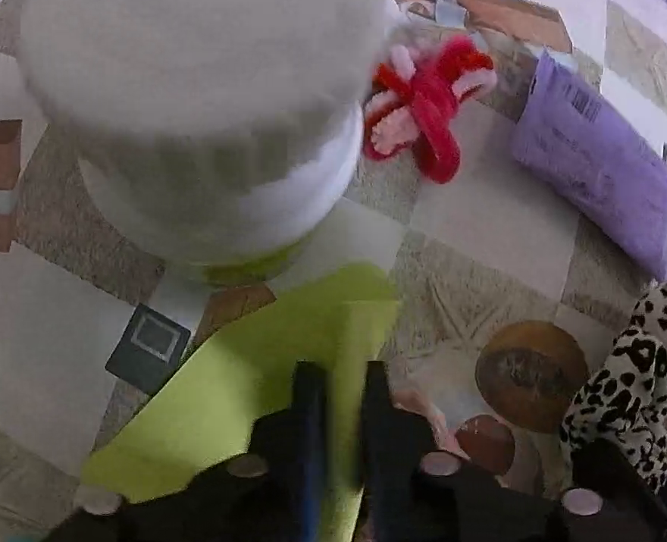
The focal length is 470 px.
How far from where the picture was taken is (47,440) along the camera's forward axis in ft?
0.412

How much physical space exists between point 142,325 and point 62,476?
0.061 m

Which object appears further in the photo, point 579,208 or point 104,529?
point 579,208

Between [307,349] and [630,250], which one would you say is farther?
[630,250]

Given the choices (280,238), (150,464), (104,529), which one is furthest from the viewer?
(150,464)

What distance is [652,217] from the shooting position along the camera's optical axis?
0.529 feet

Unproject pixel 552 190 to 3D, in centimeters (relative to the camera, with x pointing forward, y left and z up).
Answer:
(16.9, -8.7, 3.2)

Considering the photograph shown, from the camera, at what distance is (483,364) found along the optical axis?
0.154m

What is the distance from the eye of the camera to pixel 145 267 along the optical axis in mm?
140

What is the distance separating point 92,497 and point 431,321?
117mm

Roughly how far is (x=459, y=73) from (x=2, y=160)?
166 mm

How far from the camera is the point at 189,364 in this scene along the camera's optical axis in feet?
0.447

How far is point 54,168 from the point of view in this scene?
13.9 cm

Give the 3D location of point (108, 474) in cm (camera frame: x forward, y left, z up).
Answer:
(12.6, 7.1, -6.5)

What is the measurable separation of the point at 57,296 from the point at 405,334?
116mm

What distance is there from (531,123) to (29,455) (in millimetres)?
215

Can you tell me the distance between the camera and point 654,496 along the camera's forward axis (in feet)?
0.339

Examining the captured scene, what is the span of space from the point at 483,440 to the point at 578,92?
0.143 metres

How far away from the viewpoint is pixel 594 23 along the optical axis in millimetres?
192

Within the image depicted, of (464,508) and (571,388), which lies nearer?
(464,508)

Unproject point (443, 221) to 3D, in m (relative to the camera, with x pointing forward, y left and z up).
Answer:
(0.159, -0.039, 0.017)

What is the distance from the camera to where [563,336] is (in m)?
0.161

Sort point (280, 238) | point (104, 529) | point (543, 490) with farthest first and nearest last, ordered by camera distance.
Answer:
point (543, 490) > point (280, 238) > point (104, 529)
